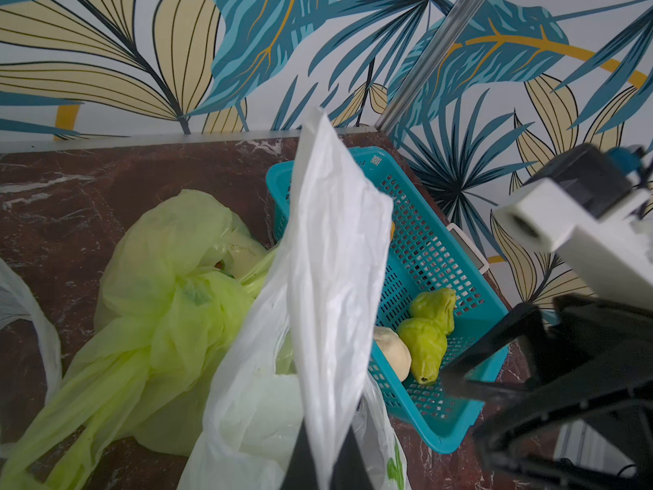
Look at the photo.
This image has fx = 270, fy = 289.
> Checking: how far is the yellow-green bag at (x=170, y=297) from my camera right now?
19.4 cm.
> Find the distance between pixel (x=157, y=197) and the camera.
36.7 cm.
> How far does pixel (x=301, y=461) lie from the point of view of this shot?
6.5 cm.
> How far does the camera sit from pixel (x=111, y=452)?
23.6 cm.
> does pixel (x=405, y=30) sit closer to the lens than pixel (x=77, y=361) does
No.
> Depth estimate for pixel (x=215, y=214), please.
24.9 cm.
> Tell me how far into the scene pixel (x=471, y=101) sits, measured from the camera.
62.9 cm.
